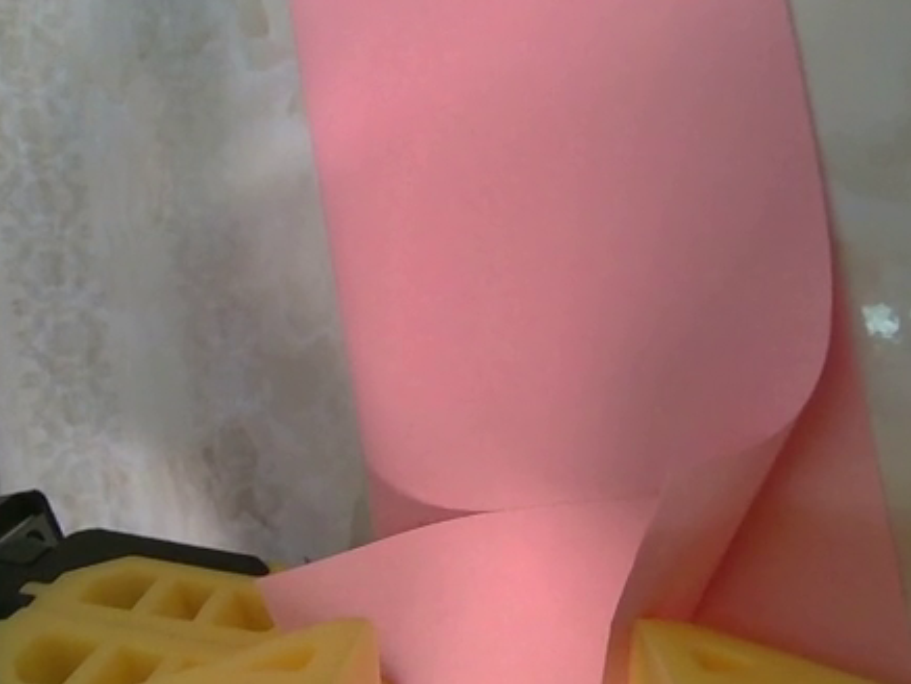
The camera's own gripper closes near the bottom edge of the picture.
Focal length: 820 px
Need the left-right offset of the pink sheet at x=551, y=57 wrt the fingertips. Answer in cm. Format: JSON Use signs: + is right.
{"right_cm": 0.6}

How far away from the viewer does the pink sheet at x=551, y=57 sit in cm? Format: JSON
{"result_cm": 10.4}

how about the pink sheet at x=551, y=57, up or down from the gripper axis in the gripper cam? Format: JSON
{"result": "up"}

